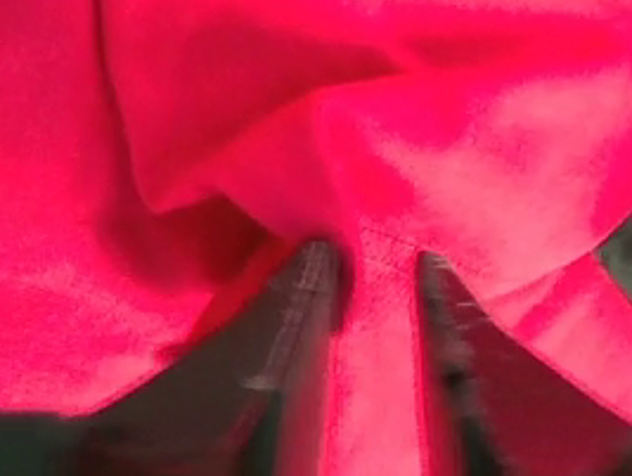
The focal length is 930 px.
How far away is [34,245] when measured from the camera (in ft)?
0.551

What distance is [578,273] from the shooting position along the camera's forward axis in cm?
25.8

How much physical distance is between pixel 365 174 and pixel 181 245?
0.042 meters

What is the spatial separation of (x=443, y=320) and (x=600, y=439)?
0.115 ft

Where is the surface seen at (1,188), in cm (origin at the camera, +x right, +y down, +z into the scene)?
(-5.3, -0.9, 16.0)

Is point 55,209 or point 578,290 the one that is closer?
point 55,209

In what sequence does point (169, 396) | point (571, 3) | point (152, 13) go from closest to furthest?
point (169, 396) → point (152, 13) → point (571, 3)

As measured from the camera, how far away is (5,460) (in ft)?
0.113

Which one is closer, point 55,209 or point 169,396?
point 169,396

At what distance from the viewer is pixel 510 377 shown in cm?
9.2

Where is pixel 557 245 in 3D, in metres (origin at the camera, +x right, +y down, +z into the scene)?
(0.056, 0.002, 0.210)

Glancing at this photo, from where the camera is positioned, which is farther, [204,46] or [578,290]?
[578,290]

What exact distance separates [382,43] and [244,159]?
0.118 feet

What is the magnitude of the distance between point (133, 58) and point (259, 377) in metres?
0.084

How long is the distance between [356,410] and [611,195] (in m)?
0.080

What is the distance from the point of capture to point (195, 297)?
192 millimetres

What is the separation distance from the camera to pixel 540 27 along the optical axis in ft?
0.652

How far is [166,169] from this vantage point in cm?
16.9

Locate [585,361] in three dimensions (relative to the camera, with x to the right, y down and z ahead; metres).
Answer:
(0.082, 0.037, 0.278)

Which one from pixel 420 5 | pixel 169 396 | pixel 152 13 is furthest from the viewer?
pixel 420 5

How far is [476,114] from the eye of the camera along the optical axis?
180 millimetres

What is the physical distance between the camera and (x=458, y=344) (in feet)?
0.330
